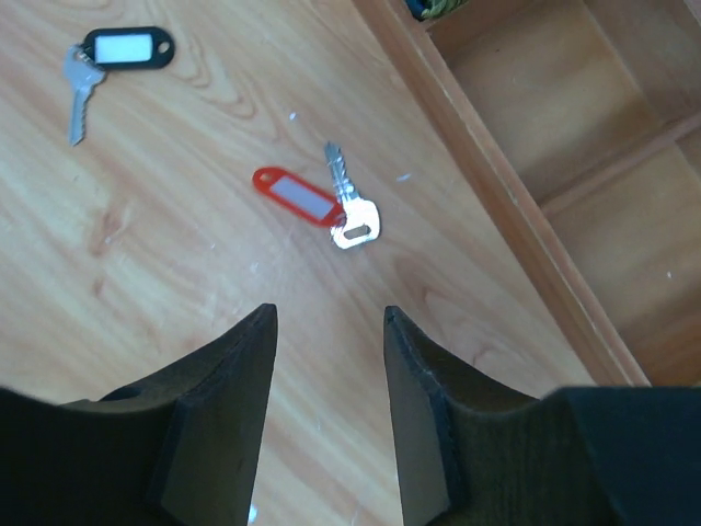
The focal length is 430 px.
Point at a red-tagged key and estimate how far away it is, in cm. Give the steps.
Position in the image: (308, 202)
Endpoints: (256, 172), (342, 220)
Size in the image = √((342 - 256)² + (220 - 172)²) = 98 px
Actual size ≈ 5.1 cm
Distance = focal length × actual size / size in the image = 430 × 5.1 / 98 = 22.4 cm
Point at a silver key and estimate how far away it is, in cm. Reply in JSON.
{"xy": [83, 76], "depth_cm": 22.6}
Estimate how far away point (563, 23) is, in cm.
19.7
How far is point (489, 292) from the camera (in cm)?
20.9
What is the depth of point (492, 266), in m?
0.209
